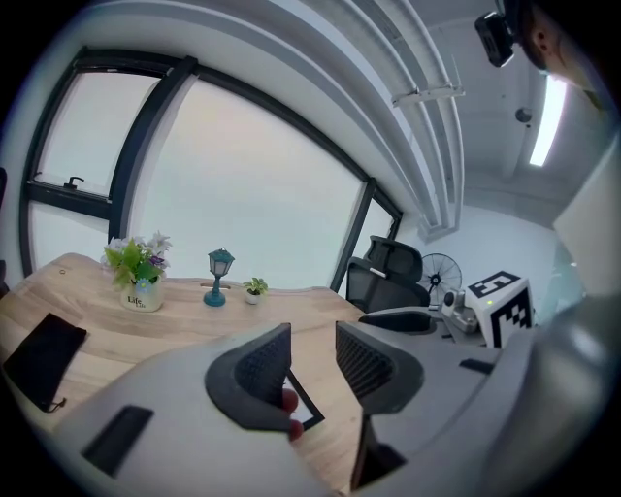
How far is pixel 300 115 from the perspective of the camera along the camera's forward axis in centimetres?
75.6

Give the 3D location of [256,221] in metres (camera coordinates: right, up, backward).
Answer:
(-0.361, 0.177, -0.882)

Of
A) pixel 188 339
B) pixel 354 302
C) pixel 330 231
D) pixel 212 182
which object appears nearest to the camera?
pixel 188 339

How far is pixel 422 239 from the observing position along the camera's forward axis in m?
2.114

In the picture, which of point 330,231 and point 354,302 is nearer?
point 354,302

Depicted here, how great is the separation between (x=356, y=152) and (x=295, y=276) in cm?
110.4

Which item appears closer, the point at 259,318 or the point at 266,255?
the point at 259,318

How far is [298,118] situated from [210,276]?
1.165 meters

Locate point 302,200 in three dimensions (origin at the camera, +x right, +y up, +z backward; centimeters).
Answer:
(-8.2, 35.8, -102.6)

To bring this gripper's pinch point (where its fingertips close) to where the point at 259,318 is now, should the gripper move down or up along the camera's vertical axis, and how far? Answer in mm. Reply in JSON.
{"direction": "down", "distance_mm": 173}

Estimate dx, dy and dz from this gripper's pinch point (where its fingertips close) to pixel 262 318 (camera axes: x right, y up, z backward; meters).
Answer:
(-0.176, -0.176, -0.329)

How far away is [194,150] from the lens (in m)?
0.560

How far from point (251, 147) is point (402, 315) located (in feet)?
3.360

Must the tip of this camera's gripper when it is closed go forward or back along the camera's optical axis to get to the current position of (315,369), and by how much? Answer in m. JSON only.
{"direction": "forward", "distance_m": 0.197}

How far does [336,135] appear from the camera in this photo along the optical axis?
0.869 m

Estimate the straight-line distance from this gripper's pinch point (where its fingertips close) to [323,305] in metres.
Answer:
0.623

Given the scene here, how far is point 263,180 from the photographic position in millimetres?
831

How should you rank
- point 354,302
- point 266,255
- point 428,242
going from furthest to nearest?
point 428,242 > point 266,255 > point 354,302

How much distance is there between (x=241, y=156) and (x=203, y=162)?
8.52 inches

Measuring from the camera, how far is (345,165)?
1144mm

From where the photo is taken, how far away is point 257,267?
969 mm

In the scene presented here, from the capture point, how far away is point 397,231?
6.100 feet

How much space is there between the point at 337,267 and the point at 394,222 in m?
1.121

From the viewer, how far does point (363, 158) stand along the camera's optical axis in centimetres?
103.8

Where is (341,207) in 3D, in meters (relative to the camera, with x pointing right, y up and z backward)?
(0.245, 0.376, -1.253)

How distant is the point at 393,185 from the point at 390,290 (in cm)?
112.2

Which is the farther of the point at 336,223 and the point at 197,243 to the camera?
the point at 336,223
